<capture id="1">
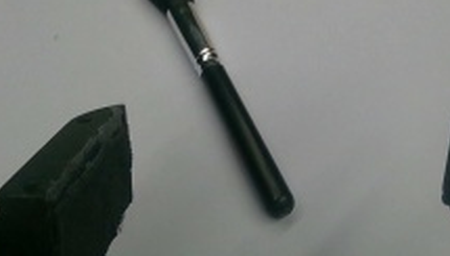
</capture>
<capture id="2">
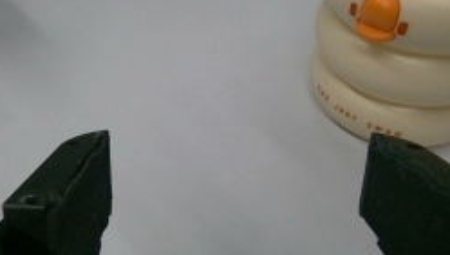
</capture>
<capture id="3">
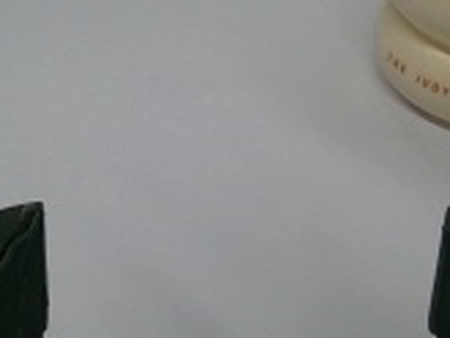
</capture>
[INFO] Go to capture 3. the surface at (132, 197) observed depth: 0.231 meters.
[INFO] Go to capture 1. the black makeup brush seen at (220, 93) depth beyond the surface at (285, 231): 0.030 meters.
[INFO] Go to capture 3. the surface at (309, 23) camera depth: 0.305 meters.
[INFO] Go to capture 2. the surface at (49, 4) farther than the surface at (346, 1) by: 0.181 meters.
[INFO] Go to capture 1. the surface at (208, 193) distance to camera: 0.181 meters.
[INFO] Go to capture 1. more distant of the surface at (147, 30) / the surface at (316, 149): The surface at (147, 30).
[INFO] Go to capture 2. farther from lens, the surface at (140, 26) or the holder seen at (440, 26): The surface at (140, 26).
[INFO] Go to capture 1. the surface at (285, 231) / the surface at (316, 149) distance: 0.039 meters.
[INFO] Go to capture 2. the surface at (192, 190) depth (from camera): 0.220 meters.
